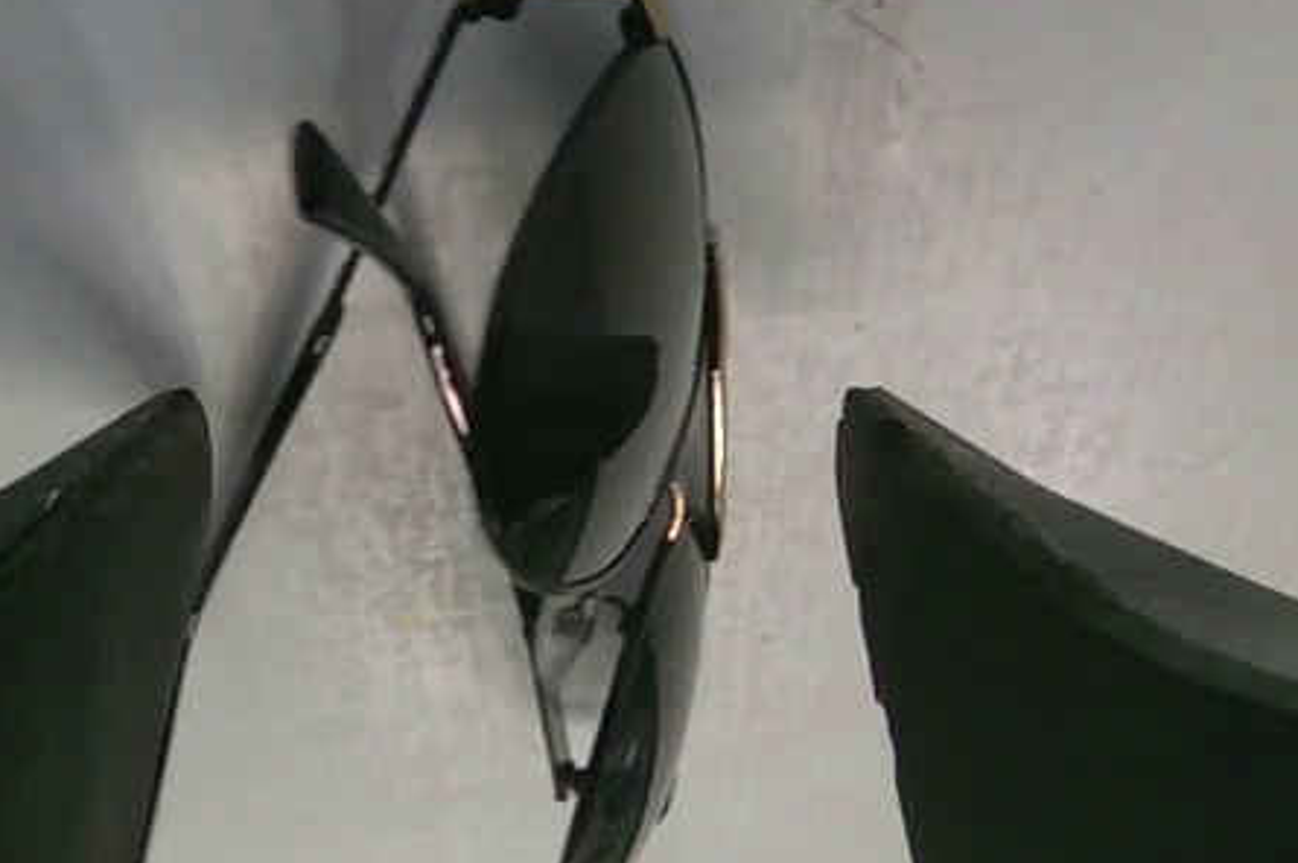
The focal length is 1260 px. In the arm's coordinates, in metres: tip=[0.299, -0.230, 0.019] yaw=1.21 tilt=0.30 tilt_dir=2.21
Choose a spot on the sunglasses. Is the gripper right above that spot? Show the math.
Sunglasses: pixel (590, 325)
Where the gripper would land: (521, 420)
Error right in the picture ≈ 0.005 m
Error up in the picture ≈ 0.026 m
Picture right, in the arm's axes = (cos(yaw), sin(yaw)) = (cos(1.21), sin(1.21)) = (0.353, 0.936)
Picture up, in the arm's axes = (-sin(yaw), cos(yaw)) = (-0.936, 0.353)
Move = error right * picture right + error up * picture up = 0.005 * (0.353, 0.936) + 0.026 * (-0.936, 0.353) = (-0.023, 0.014) m
Goal = tip + move = (0.299, -0.230) + (-0.023, 0.014) = (0.276, -0.216) m
Distance to move = sqrt((-0.023)^2 + 0.014^2) = 0.027 m
Lined up (within 0.02 m)? 0.027 >= 0.02, so no
